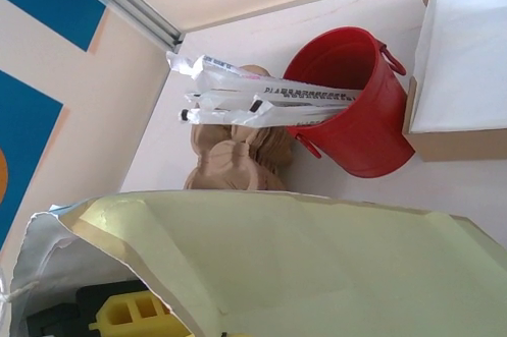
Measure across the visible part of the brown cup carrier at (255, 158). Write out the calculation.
Physical size ≈ 10.6 cm
Opposite edges: (199, 156), (291, 160)
Apparent size = √((291 − 199)² + (160 − 156)²) = 92 px
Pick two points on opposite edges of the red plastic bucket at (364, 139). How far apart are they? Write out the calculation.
Physical size ≈ 13.8 cm
Opposite edges: (339, 29), (354, 175)
Apparent size = √((354 − 339)² + (175 − 29)²) = 147 px
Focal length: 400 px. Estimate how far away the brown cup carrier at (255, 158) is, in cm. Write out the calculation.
Distance = focal length × physical size / apparent size = 400 × 10.6 / 92 = 46.1 cm
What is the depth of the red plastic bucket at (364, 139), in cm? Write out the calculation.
Distance = focal length × physical size / apparent size = 400 × 13.8 / 147 = 37.6 cm
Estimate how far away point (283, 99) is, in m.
0.322
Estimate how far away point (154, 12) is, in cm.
78.9
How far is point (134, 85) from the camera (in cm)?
82.1
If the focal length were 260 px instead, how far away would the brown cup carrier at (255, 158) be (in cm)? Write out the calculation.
Distance = focal length × physical size / apparent size = 260 × 10.6 / 92 = 30.0 cm
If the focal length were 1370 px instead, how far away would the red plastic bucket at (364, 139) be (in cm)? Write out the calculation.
Distance = focal length × physical size / apparent size = 1370 × 13.8 / 147 = 128.6 cm
